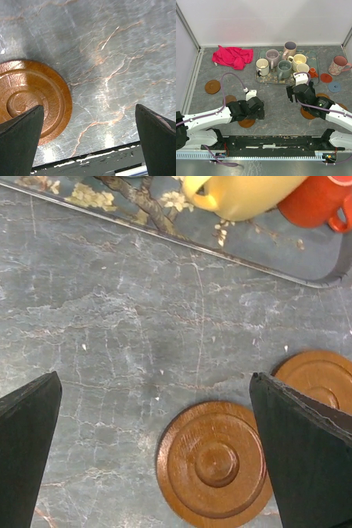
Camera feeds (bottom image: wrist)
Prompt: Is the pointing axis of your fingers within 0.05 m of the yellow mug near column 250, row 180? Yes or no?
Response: no

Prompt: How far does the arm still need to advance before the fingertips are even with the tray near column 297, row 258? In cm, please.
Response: 19.5 cm

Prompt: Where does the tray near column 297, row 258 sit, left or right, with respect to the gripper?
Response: right

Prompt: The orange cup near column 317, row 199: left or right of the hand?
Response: right

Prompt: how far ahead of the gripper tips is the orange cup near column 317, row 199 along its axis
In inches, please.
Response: 8.2 in

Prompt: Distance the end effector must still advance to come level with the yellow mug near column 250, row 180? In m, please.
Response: 0.166 m

